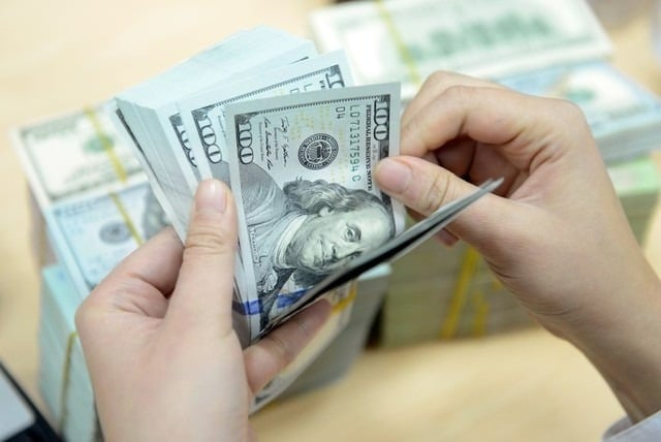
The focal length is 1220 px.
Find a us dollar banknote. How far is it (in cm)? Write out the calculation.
Pixel: (309, 189)
Opposite edges: (253, 338), (346, 88)
Size in the image = √((346 - 253)² + (338 - 88)²) = 267 px
Real size ≈ 10.1 cm
Depth = focal length × real size / size in the image = 1220 × 10.1 / 267 = 46.1 cm
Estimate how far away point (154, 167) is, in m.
0.46
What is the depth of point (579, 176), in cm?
49.2
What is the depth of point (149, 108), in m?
0.43
